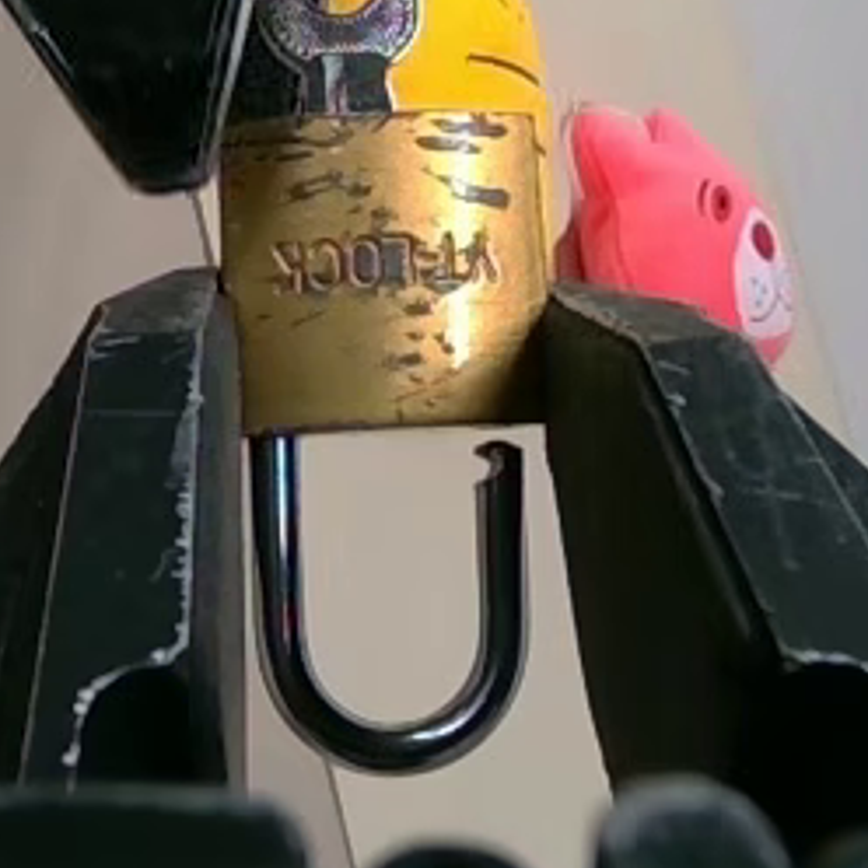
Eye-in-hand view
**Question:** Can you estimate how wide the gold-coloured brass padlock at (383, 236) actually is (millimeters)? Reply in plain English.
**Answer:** The span of the gold-coloured brass padlock at (383, 236) from edge to edge is 25 mm.

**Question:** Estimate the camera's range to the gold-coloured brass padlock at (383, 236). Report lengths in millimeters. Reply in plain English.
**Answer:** Looking through the camera, the gold-coloured brass padlock at (383, 236) is about 102 mm away.

